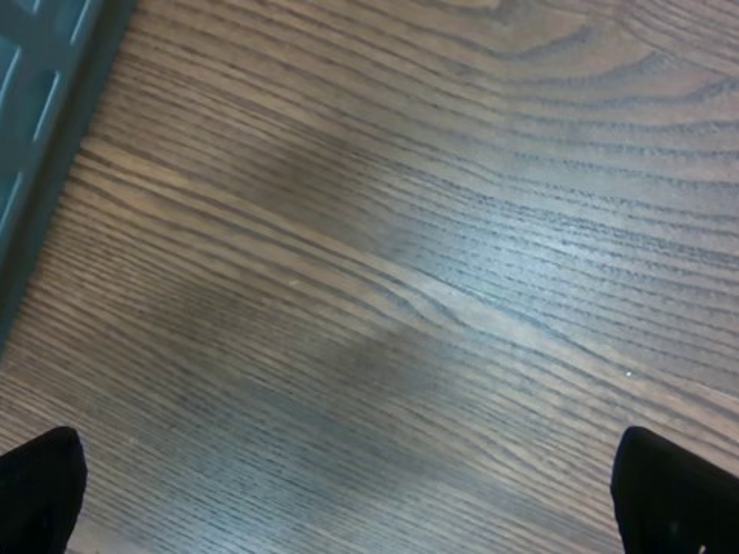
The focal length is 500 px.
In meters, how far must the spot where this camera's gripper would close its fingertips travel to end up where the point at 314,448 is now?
0.130

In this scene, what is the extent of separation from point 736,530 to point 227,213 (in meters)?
0.193

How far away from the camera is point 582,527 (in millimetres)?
218

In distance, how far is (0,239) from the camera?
0.555ft

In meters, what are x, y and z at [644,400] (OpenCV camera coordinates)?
(0.115, 0.052, 0.216)

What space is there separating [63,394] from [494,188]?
0.210 metres

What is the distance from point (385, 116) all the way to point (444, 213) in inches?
1.89

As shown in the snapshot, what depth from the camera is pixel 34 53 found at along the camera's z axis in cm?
14.8

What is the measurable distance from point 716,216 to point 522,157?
3.29 inches

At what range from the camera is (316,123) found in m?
0.212

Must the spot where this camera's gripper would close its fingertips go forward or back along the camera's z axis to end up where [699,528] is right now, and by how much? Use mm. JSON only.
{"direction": "back", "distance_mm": 27}

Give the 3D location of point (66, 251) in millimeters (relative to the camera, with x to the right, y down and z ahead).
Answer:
(-135, -11, 214)

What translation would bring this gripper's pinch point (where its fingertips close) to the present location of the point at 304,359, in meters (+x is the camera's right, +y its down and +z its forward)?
(-0.022, 0.002, 0.121)

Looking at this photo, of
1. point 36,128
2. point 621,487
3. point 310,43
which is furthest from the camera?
point 310,43

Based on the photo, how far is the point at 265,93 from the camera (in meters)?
0.212

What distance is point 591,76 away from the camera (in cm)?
21.2

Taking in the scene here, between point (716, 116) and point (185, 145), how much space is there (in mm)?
223

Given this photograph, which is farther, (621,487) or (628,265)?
(628,265)

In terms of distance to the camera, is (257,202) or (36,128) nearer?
(36,128)

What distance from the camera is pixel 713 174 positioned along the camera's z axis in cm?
21.3

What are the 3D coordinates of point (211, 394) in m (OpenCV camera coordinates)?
(-0.070, 0.052, 0.216)

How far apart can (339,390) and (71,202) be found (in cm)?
14.4

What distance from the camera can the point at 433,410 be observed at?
21.6cm

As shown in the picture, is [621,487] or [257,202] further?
[257,202]

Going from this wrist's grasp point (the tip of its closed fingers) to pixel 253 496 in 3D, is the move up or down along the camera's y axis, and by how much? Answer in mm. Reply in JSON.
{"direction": "down", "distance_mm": 63}

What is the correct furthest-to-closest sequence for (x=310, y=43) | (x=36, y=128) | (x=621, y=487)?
(x=310, y=43)
(x=36, y=128)
(x=621, y=487)

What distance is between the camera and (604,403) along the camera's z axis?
0.216 m
